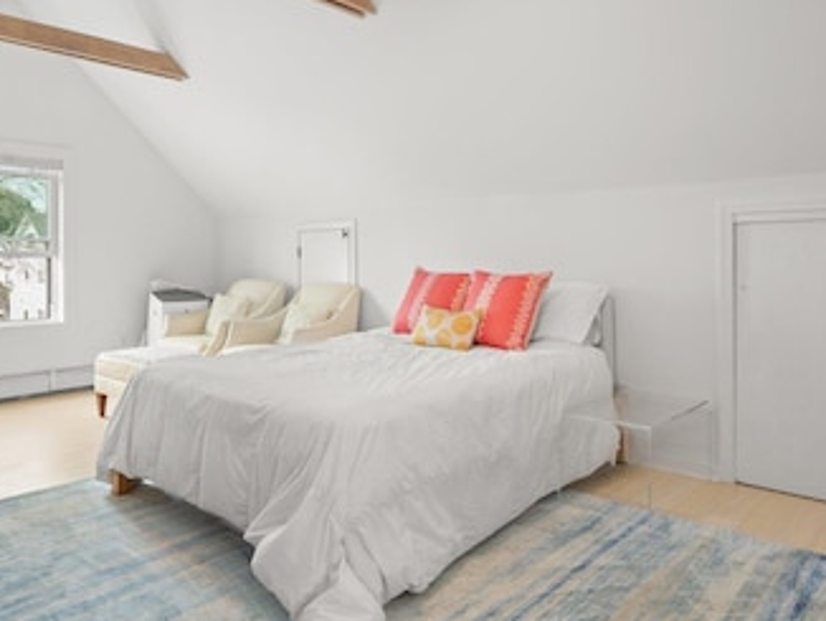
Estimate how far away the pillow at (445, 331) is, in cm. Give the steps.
Edge pixels: (412, 326), (477, 332)
Physical size ≈ 34.1 cm
Size in pixels = sqrt((477 - 412)^2 + (332 - 326)^2) = 65 px
Focal length ≈ 690 px
Distance from the camera = focal length * physical size / size in pixels = 690 * 34.1 / 65 = 362.0 cm
